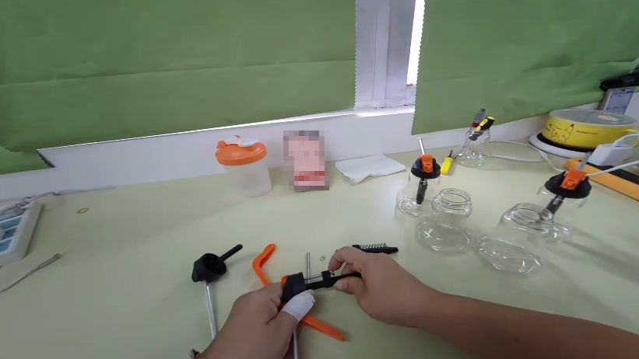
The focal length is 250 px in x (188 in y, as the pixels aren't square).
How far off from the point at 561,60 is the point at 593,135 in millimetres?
251

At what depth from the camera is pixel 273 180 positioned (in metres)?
0.566

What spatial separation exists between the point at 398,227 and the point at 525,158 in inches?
16.84

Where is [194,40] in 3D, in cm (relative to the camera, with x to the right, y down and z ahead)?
(-21.3, -31.5, 39.0)

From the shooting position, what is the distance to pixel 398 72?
0.558 metres

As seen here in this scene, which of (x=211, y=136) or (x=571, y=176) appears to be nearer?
(x=571, y=176)

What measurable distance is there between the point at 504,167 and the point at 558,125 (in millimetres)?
204

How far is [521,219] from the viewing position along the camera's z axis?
291 millimetres

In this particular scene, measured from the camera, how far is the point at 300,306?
0.924 feet

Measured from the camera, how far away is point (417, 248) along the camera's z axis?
38.0cm

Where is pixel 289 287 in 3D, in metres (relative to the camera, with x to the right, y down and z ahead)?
(-0.033, 0.158, 0.306)

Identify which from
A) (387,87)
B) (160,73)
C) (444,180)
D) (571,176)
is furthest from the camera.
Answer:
(387,87)

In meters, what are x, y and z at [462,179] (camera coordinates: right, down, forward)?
(0.299, -0.001, 0.516)

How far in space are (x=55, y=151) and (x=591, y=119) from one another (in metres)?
1.220

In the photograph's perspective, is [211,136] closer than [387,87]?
Yes

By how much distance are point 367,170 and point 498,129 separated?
1.402ft

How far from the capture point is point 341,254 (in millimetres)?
323

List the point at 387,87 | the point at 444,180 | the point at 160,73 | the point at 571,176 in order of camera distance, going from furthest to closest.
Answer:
the point at 387,87
the point at 444,180
the point at 160,73
the point at 571,176

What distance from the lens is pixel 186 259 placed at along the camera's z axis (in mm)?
392

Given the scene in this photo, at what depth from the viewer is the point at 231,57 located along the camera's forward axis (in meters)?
0.424

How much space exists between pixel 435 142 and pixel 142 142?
665 mm

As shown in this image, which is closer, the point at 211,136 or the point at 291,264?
the point at 291,264

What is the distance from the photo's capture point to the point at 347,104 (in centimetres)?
54.0
